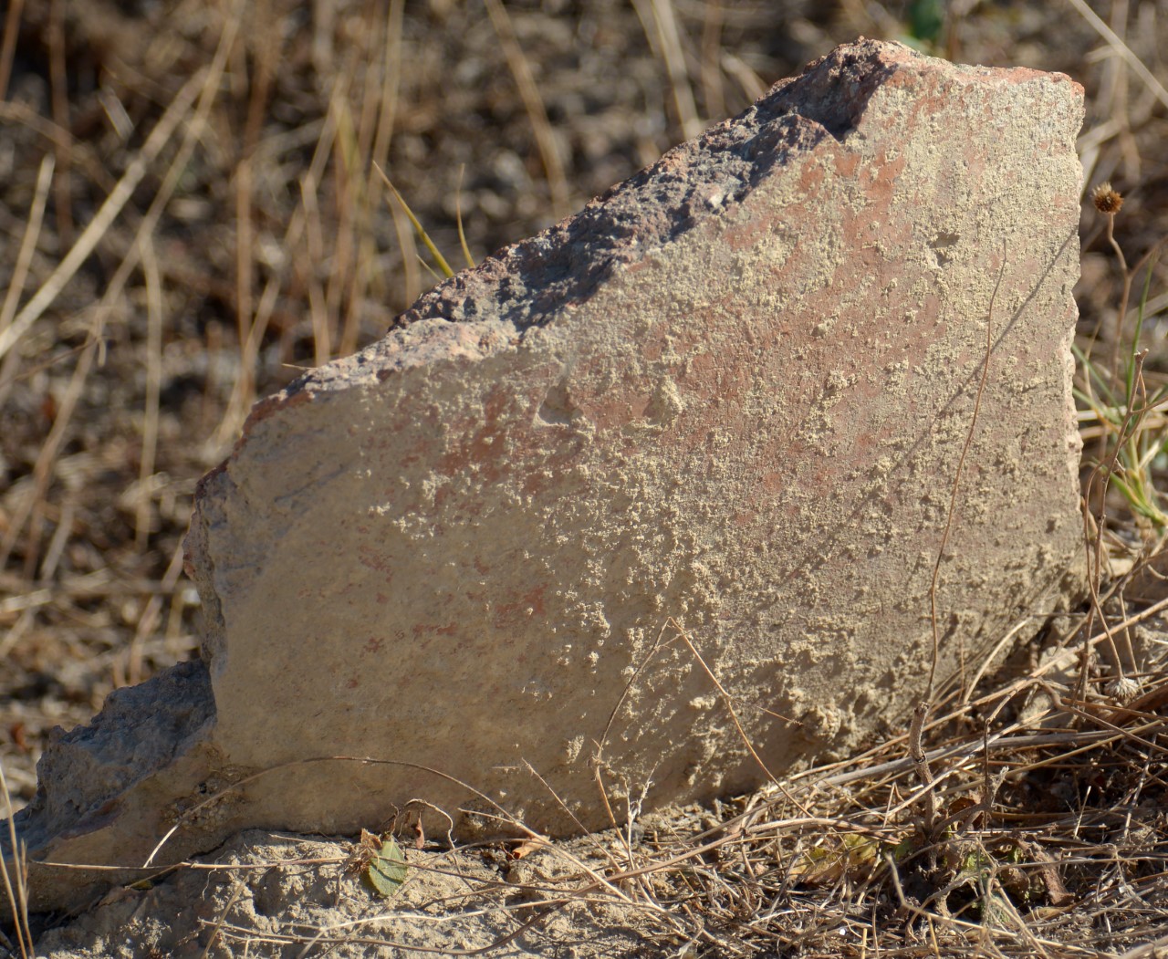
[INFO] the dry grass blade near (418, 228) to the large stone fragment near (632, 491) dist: 13.8 cm.
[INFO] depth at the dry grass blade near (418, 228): 54.4 cm.
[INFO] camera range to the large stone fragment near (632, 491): 45.3 cm.
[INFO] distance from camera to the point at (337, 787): 47.2 cm.
